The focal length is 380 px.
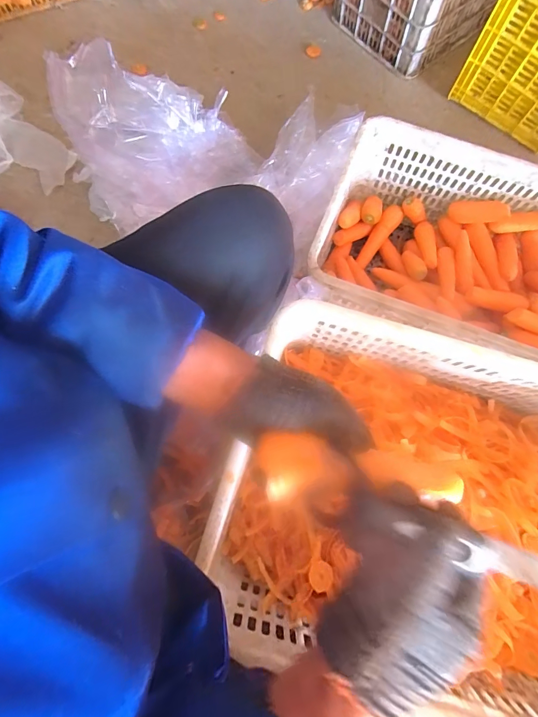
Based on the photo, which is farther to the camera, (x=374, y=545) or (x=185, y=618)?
(x=185, y=618)

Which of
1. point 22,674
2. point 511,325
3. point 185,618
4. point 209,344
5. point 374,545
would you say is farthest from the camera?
point 511,325

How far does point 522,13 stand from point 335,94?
48.3cm

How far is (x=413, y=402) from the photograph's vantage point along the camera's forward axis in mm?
667

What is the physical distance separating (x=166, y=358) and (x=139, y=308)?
0.048 metres

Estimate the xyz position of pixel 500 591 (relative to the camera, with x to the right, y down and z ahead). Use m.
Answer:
(0.318, 0.310, 0.545)

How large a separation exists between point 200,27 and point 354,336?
43.18 inches

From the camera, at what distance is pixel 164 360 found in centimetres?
31.0

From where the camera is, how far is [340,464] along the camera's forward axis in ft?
0.988

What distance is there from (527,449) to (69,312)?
753 mm

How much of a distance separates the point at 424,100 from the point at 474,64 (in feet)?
0.534

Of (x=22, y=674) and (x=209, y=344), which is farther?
(x=209, y=344)

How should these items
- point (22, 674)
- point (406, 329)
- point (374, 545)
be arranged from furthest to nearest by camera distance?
1. point (406, 329)
2. point (374, 545)
3. point (22, 674)

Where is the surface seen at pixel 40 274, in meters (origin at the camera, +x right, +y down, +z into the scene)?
(-0.174, -0.068, 0.297)

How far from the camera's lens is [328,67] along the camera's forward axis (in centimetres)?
99.8

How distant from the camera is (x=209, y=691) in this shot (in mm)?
309

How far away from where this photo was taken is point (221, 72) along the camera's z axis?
3.214 ft

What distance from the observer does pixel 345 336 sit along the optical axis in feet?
1.960

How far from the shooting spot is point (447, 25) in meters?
0.851

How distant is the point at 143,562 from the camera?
0.300m

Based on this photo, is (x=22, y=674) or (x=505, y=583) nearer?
(x=22, y=674)

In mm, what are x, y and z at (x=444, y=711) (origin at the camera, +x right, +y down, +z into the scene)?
(191, 369, 454)

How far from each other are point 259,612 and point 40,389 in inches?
17.70
